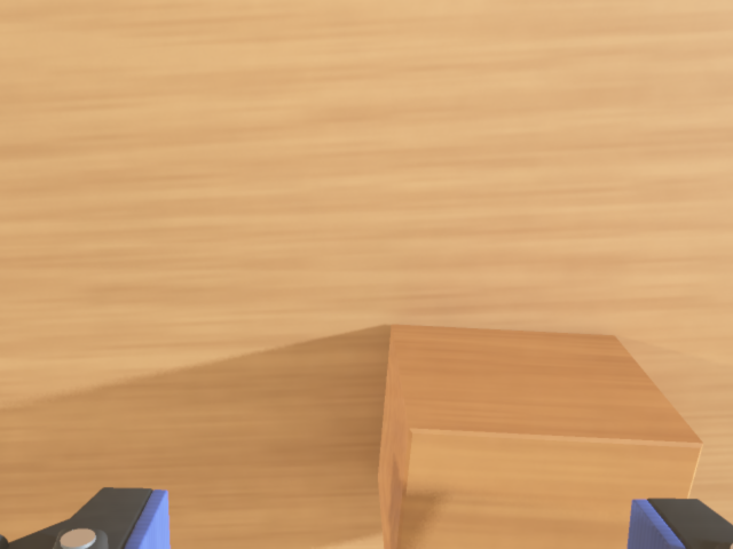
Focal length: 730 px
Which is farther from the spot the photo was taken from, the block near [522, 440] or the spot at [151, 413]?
spot at [151, 413]

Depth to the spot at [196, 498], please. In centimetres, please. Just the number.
18.9

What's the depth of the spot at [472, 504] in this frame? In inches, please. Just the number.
5.4

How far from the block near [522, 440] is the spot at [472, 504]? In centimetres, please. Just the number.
1.6

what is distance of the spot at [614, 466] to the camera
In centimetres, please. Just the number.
13.5

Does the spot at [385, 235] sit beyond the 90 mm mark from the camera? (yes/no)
Yes

